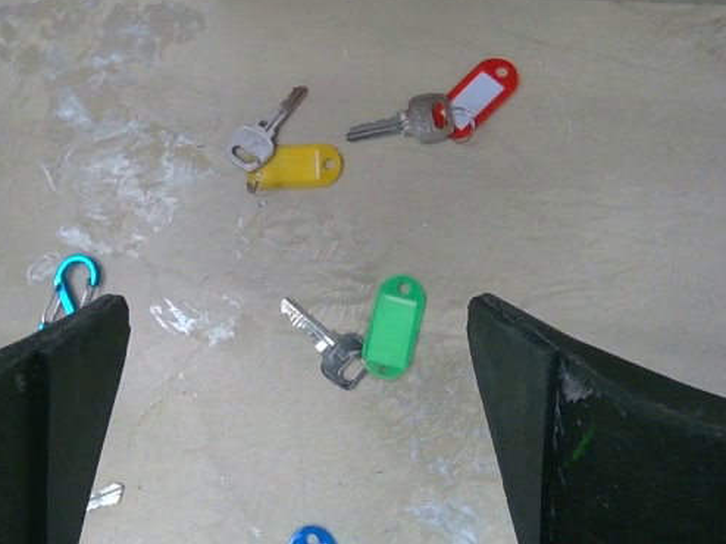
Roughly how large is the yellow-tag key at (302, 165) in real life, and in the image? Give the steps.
True span ≈ 4.2 cm
Edge pixels: (259, 169), (341, 163)
Span in pixels = √((341 − 259)² + (169 − 163)²) = 82 px
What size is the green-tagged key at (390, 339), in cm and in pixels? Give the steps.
True span ≈ 4.8 cm
Edge pixels: (381, 376), (407, 277)
Span in pixels = √((407 − 381)² + (376 − 277)²) = 102 px
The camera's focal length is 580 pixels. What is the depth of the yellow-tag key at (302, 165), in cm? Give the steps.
Distance = focal length × true span / span in pixels = 580 × 4.2 / 82 = 29.7 cm
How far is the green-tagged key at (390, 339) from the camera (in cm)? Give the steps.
Distance = focal length × true span / span in pixels = 580 × 4.8 / 102 = 27.3 cm
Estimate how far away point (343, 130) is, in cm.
29.3
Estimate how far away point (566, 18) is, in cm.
28.4
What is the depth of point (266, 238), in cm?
29.0
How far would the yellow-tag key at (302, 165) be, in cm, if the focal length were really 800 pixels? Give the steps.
Distance = focal length × true span / span in pixels = 800 × 4.2 / 82 = 41.0 cm
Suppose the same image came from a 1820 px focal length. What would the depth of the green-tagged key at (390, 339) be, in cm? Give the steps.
Distance = focal length × true span / span in pixels = 1820 × 4.8 / 102 = 85.6 cm
